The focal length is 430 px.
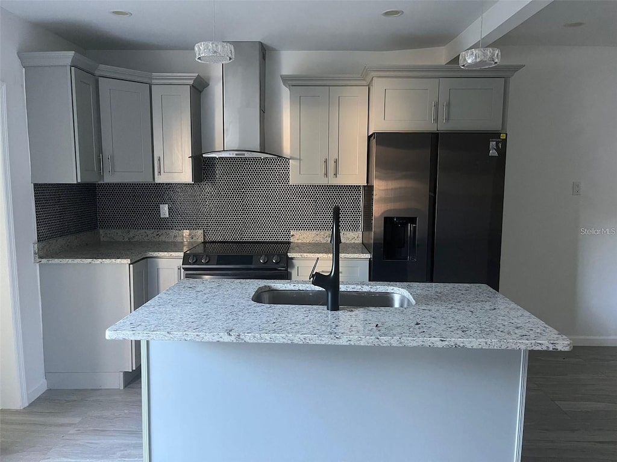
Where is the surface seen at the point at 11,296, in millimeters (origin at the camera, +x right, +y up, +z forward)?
(-1915, -421, 2766)

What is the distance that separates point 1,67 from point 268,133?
6.35 feet

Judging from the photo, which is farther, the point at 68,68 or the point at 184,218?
the point at 184,218

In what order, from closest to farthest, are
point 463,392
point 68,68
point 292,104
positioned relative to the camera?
point 463,392 → point 68,68 → point 292,104

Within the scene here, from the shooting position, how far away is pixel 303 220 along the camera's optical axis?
12.6ft

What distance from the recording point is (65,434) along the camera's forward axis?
8.31ft

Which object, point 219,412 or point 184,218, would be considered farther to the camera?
point 184,218

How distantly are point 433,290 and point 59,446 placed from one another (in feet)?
7.35

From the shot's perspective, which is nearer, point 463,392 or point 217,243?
point 463,392

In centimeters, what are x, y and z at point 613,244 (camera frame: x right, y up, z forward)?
(270, -12, 380)

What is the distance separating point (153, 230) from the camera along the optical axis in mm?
3881

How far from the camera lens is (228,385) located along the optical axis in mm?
1734

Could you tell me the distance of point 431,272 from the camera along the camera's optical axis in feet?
10.7

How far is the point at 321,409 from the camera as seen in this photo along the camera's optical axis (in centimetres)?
173

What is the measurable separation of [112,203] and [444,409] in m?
3.30

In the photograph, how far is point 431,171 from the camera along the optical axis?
3168mm

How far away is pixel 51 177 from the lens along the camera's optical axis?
297cm

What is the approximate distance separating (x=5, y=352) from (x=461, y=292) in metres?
2.86

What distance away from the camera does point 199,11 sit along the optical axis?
2812 millimetres

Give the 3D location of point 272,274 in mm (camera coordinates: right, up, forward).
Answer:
(-277, -327, 3258)

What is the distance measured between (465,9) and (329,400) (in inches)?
98.4

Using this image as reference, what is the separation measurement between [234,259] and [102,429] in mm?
1376

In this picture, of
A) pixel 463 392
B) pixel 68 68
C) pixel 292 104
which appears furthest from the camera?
pixel 292 104
